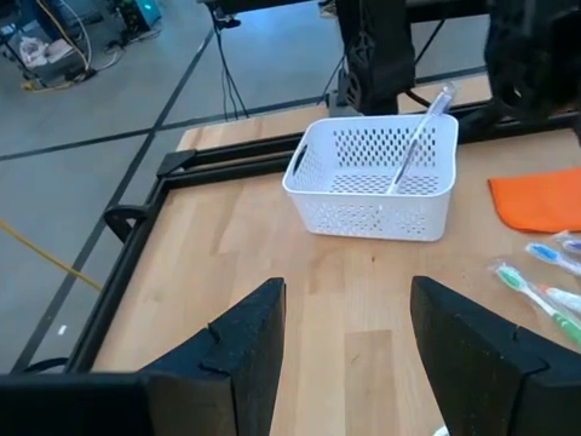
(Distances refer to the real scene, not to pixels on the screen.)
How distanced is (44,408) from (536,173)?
21.80 inches

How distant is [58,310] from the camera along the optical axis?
5.872 feet

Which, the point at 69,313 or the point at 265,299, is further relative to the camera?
the point at 69,313

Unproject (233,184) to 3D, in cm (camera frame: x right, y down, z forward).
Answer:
(-9.1, -5.3, 63.4)

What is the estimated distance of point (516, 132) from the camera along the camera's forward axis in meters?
0.530

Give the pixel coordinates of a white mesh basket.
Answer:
(378,177)

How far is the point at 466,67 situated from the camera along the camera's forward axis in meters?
2.208

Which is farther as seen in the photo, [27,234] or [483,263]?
[27,234]

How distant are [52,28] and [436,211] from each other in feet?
15.208

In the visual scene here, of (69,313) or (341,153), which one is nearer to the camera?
(341,153)

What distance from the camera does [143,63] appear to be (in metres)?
3.714

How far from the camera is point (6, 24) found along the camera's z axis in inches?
150.12

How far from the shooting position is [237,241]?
1.779 ft

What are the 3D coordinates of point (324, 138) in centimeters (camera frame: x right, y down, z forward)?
(4.9, -11.1, 54.7)

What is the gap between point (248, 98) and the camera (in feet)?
8.796

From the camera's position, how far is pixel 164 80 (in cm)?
330.3

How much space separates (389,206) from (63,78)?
4.508 m

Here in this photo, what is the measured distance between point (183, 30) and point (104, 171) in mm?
2240
